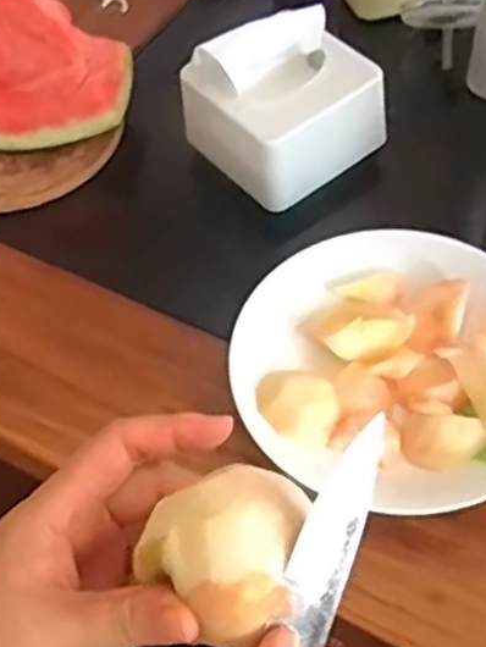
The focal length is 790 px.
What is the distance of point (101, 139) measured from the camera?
2.104 ft

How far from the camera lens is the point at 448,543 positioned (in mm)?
440

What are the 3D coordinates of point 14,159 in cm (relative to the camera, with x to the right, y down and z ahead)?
(-17.7, -12.7, 63.2)

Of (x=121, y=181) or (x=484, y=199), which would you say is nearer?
(x=121, y=181)

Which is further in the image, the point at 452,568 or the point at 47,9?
the point at 47,9

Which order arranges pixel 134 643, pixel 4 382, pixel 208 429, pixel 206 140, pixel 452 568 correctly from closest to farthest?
pixel 134 643
pixel 208 429
pixel 452 568
pixel 4 382
pixel 206 140

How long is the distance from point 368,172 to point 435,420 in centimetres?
23.7

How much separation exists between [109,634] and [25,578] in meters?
0.037

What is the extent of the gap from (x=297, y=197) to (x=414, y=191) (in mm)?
230

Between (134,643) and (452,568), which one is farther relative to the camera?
(452,568)

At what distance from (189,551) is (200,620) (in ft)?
0.076

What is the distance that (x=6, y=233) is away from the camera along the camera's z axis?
0.622 metres

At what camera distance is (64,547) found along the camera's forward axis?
0.933ft

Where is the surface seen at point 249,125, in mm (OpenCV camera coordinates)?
(5, -134, 546)

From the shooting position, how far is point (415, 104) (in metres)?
0.746

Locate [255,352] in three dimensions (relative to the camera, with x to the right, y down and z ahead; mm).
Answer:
(8, 18, 491)

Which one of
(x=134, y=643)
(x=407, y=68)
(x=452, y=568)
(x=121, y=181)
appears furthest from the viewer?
(x=407, y=68)

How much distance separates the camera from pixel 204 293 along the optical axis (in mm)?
674

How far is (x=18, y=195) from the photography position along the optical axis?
0.614m

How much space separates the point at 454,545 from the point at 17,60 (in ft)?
1.471

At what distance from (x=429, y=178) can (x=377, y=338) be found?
0.325m

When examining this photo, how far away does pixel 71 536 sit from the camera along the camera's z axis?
28.8cm

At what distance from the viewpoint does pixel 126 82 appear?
0.633m
